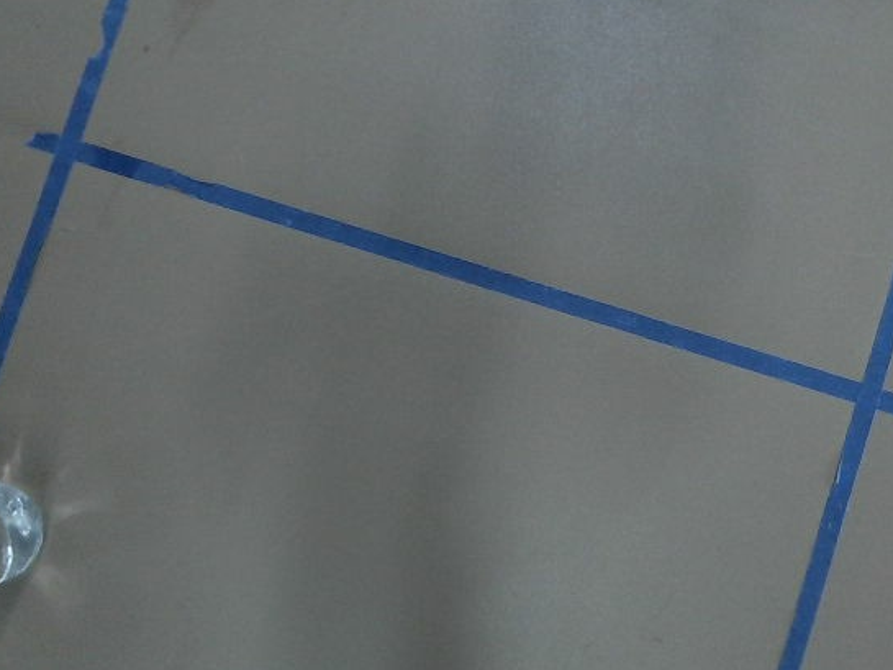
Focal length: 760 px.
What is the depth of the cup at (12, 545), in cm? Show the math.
Actual size ≈ 4.2 cm
Edges: (12, 485), (12, 579)
Apparent size = 579 - 485 = 94 px
Distance from the camera = focal length · actual size / apparent size = 760 · 4.2 / 94 = 34.0 cm
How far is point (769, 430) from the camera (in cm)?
35.8
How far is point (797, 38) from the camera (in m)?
0.367
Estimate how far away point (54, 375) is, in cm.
35.8
